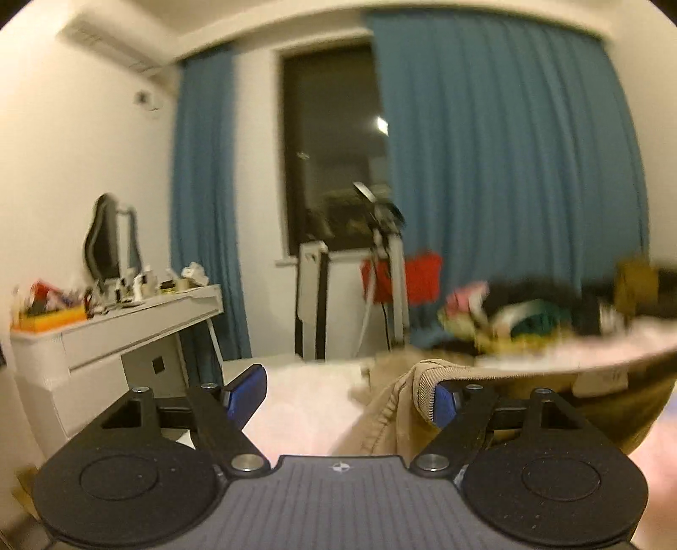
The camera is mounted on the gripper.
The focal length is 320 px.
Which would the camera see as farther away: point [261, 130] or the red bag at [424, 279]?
point [261, 130]
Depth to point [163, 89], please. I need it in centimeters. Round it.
170
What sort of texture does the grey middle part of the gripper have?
Fine parallel ridges
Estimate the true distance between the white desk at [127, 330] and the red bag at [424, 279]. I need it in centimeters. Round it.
124
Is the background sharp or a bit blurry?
A bit blurry
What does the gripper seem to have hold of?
A piece of tan fabric
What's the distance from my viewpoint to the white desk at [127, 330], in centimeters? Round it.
106
